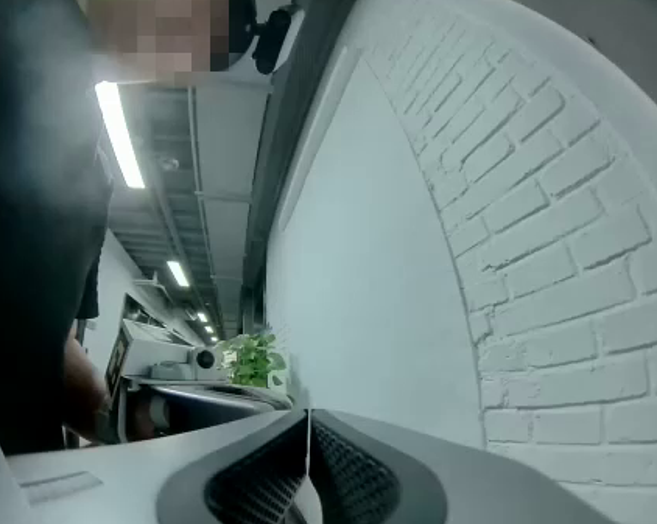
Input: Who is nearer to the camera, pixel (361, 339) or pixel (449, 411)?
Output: pixel (449, 411)
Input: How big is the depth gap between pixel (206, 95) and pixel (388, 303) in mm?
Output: 827 millimetres
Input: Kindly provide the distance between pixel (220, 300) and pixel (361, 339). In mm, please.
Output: 4318 millimetres
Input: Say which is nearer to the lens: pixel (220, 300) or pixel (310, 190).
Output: pixel (310, 190)
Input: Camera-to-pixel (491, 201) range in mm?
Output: 436 millimetres
